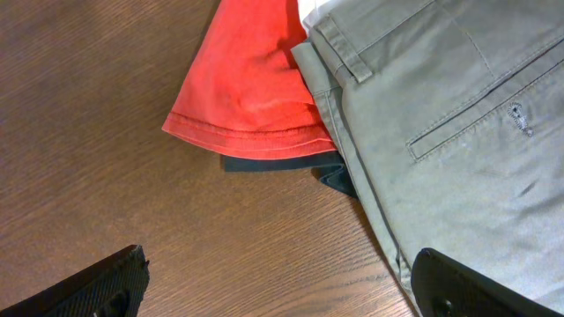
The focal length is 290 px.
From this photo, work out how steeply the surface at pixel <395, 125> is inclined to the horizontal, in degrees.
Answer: 8
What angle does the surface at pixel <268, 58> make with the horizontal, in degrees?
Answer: 14
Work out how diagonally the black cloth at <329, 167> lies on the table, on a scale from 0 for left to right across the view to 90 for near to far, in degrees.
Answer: 11
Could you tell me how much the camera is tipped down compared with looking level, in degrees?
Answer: 88
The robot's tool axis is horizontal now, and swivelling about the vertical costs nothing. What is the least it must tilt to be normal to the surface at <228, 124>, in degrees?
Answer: 81
